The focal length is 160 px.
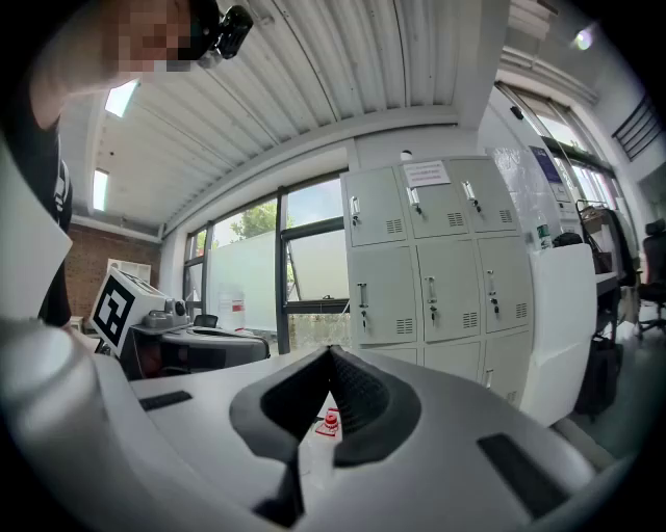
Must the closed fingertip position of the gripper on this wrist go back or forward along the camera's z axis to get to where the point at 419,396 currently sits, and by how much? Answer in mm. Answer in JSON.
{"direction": "back", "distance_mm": 61}

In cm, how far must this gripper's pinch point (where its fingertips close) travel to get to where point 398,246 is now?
65.2

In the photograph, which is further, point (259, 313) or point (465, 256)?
point (259, 313)

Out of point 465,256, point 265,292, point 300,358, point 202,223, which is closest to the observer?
point 300,358

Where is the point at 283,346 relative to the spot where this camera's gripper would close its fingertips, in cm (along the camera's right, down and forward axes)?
(-51.4, 78.3, 144.2)

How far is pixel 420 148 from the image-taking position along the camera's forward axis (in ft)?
3.660

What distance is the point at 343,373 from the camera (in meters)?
0.092

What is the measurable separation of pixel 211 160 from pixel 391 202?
7.460 feet

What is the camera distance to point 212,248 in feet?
7.576

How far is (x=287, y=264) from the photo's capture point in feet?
5.713

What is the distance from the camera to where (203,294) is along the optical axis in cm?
216.2

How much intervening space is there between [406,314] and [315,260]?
1165 millimetres

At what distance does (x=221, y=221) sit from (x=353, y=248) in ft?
8.739

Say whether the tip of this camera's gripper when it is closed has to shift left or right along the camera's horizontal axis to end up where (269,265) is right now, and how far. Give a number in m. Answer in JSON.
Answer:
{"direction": "left", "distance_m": 0.745}

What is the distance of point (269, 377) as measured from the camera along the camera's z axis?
0.199 ft

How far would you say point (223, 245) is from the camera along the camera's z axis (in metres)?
2.179

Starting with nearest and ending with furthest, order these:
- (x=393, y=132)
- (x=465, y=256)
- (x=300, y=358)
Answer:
(x=300, y=358) < (x=465, y=256) < (x=393, y=132)

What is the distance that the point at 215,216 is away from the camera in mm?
2274

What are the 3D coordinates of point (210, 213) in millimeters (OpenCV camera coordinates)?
(-2025, -925, 2163)

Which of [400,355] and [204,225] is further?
[204,225]

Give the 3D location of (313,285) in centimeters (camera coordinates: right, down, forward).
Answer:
(-19.2, 17.3, 162.7)

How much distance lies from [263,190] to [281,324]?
171.8cm

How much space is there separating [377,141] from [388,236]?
1.246 metres

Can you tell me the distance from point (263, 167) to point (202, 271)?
1.953m

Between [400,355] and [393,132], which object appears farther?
[393,132]

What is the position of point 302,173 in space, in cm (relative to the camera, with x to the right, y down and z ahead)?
(-34.9, -112.3, 165.6)

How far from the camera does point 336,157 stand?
1.461 m
